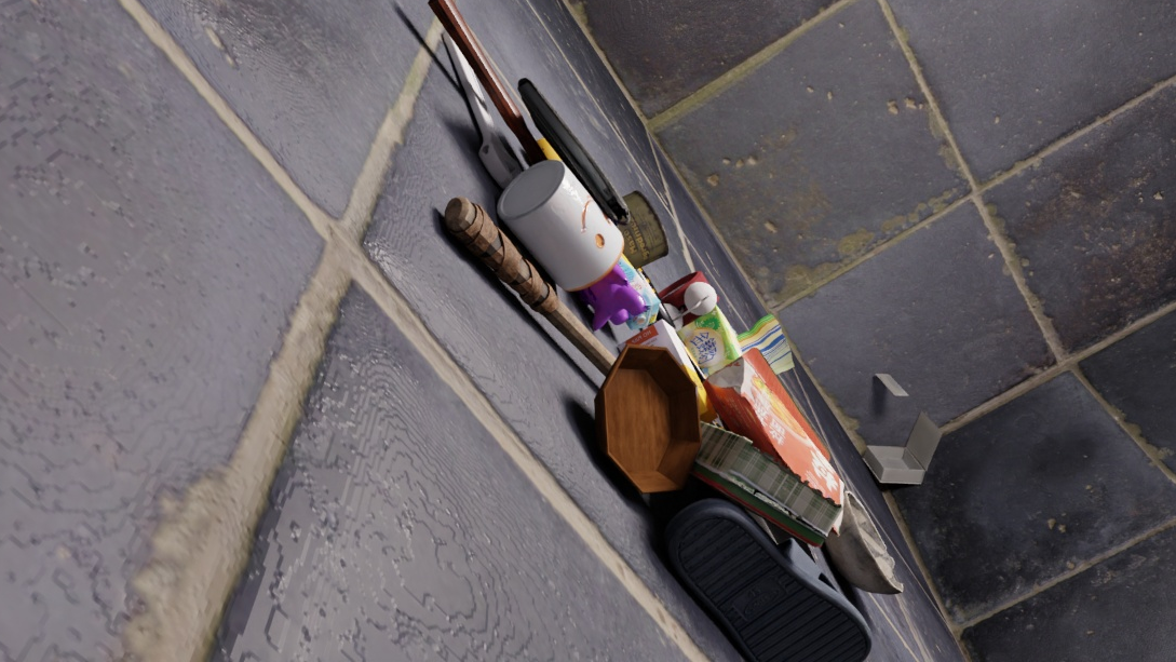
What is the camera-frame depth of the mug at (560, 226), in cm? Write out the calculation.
Opposite edges: (519, 173), (605, 276)
True size across the view ≈ 13.0 cm
Size in pixels = √((605 - 519)² + (276 - 173)²) = 134 px
Focal length ≈ 990 px
Depth = focal length × true size / size in pixels = 990 × 13.0 / 134 = 96.0 cm
